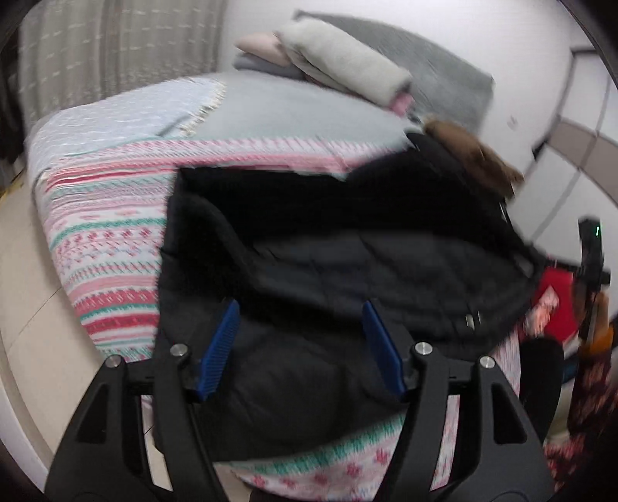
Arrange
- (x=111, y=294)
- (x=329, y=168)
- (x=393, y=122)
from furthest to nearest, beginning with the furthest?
(x=393, y=122)
(x=329, y=168)
(x=111, y=294)

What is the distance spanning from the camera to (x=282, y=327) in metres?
0.197

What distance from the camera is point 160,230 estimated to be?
269 millimetres

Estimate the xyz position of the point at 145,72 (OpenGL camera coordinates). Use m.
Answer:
(-1.286, 1.437, -1.229)

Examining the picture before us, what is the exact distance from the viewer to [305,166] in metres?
0.456

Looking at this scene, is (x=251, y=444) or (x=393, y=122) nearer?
(x=251, y=444)

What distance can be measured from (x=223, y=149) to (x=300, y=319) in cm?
39.3

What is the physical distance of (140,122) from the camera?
48.3 cm

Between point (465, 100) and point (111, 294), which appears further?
point (465, 100)

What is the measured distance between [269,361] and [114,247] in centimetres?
23.5

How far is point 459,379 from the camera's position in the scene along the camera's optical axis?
0.201ft

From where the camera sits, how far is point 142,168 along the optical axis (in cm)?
34.8

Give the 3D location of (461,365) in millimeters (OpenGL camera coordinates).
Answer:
(60, -45, -67)

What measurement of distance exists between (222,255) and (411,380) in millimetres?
169

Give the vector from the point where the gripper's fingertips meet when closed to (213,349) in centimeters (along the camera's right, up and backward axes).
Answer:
(-3.2, -0.2, 5.3)

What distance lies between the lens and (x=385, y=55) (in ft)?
4.223

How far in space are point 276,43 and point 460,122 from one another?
4.646ft

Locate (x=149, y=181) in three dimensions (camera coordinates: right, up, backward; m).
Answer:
(-0.254, 0.111, -0.328)

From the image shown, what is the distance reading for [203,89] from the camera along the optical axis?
788 millimetres

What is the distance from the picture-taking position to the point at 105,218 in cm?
25.4

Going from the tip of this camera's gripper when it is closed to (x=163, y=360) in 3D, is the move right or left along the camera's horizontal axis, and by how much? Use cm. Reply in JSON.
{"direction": "left", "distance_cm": 4.7}

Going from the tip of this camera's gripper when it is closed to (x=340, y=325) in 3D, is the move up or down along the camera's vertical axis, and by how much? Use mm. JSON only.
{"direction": "down", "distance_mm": 32}

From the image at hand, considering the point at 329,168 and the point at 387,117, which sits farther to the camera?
the point at 387,117

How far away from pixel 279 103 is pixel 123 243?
758mm

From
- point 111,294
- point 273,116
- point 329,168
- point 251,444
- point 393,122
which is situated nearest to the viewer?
point 251,444

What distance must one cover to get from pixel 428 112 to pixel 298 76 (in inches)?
38.24

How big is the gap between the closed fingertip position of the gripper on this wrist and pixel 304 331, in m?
0.076
